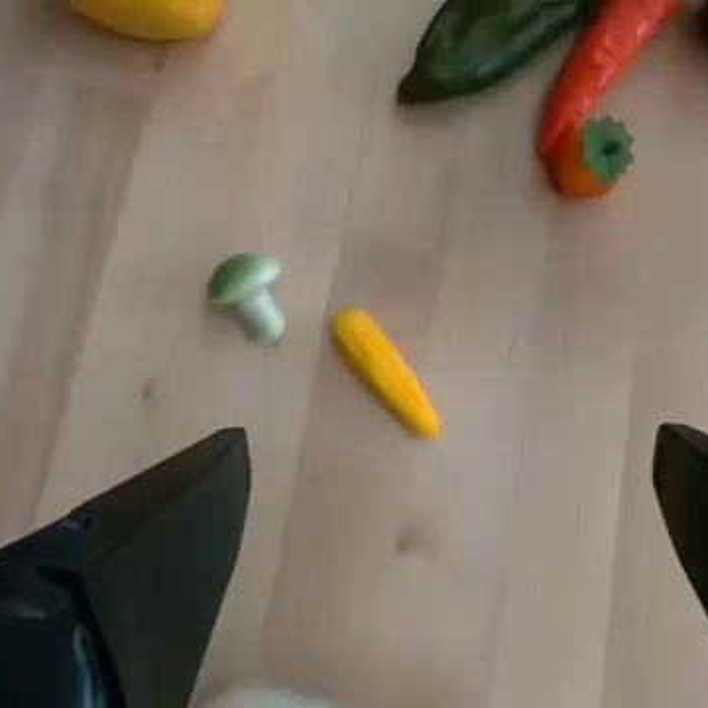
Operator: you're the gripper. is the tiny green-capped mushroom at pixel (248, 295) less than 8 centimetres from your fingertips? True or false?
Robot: False
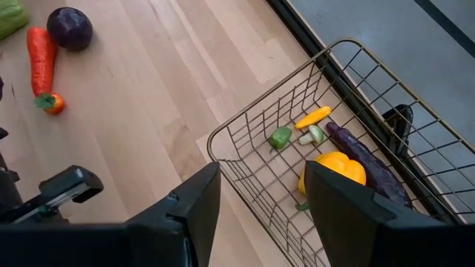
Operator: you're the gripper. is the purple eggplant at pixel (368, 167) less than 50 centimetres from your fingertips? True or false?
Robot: True
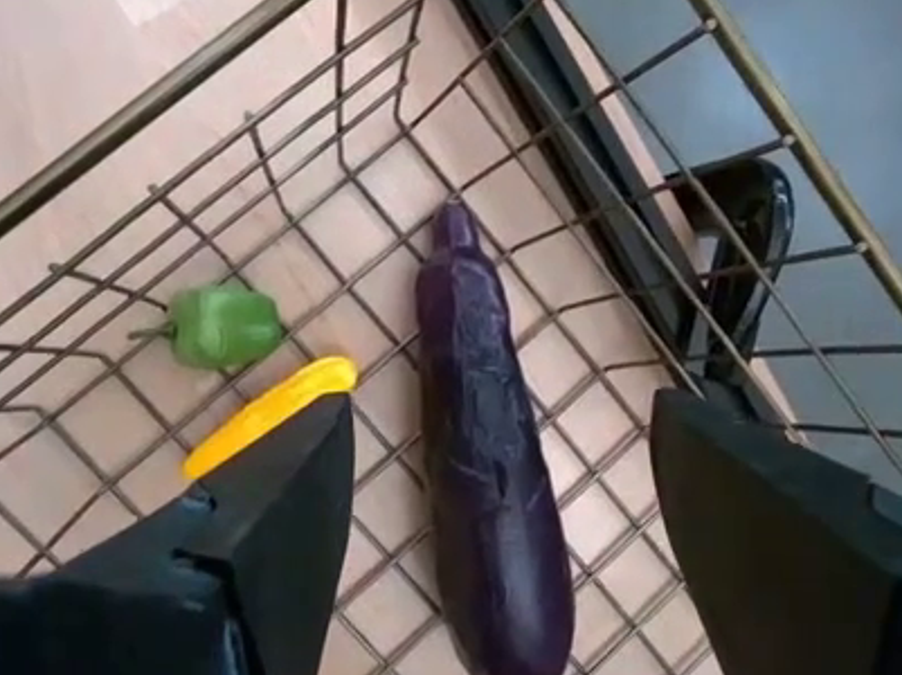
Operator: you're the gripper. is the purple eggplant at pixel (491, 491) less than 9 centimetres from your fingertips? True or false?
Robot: False
